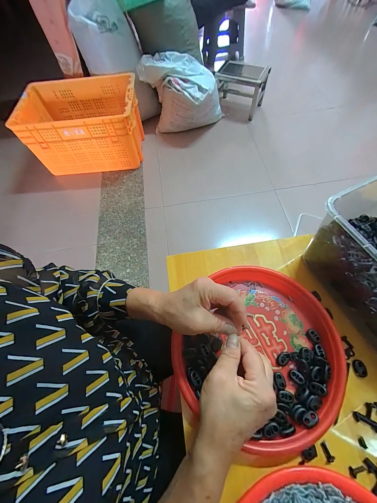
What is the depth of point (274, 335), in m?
0.288
